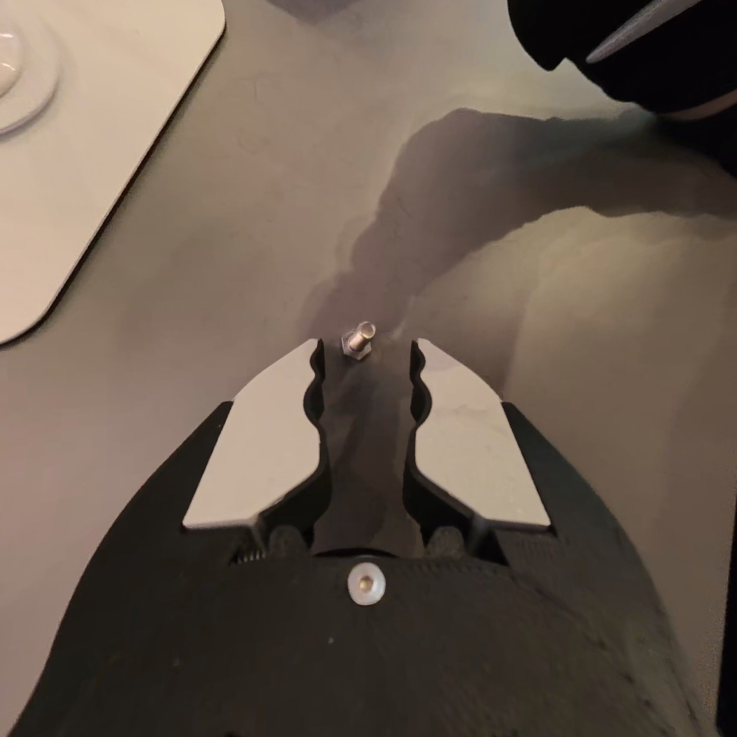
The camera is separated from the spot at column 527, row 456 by 7.5 centimeters.
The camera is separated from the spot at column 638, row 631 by 4.7 centimeters.
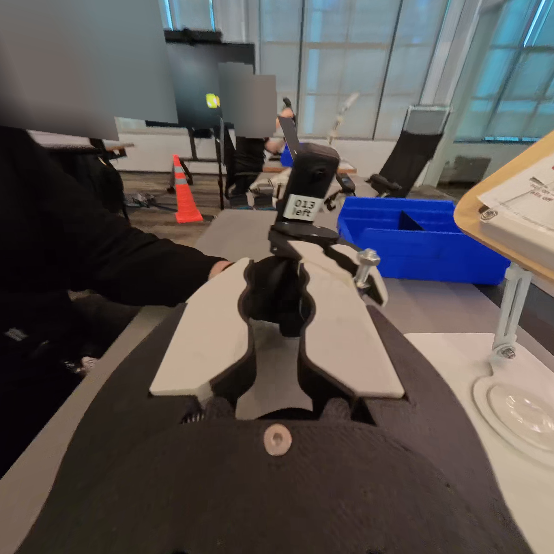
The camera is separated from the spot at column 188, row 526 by 3.9 centimeters.
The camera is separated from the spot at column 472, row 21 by 339.6 centimeters.
